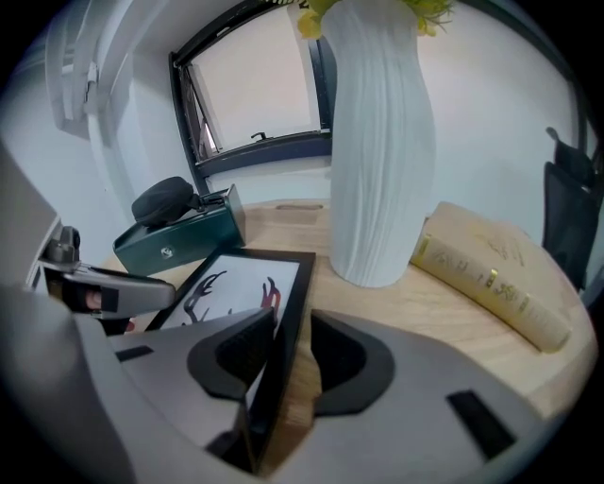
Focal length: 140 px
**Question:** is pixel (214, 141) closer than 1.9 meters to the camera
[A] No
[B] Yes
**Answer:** [B]

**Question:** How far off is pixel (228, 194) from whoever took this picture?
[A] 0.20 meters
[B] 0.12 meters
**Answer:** [A]

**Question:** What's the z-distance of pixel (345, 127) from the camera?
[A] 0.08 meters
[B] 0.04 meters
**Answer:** [A]

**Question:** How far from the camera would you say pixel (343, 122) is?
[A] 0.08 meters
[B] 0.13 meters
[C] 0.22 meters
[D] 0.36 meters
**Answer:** [A]

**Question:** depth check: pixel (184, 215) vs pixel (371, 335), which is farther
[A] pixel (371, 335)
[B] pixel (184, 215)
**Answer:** [B]

